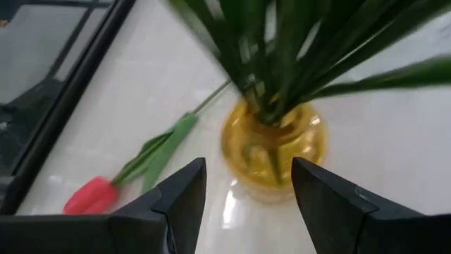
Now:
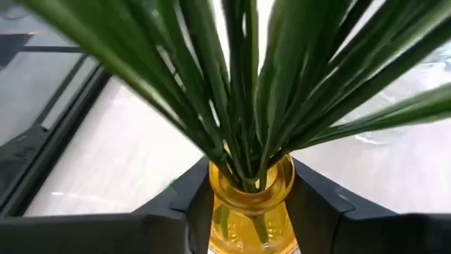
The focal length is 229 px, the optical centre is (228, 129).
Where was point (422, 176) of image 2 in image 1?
[411, 117]
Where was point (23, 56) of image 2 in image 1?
[27, 10]
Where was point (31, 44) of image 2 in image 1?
out of view
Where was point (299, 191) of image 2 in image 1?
on the gripper
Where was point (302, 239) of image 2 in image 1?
on the gripper
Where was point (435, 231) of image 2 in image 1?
on the gripper
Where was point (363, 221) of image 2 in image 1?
on the gripper
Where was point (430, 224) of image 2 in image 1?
on the gripper
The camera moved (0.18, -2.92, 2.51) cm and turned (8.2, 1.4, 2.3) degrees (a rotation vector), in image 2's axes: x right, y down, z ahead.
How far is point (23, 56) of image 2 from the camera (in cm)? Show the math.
In image 1: (27, 10)
Lens distortion: small
With the camera's turn undone = (27, 10) rotated by (-8.2, -1.4, -2.3) degrees = (25, 55)
Parallax in x = 25 - 23 = 2 px, too small to triangulate
Estimated depth ≈ 191.6 cm
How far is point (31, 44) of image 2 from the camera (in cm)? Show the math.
In image 1: out of view, so can't triangulate
Estimated depth ≈ 198.2 cm
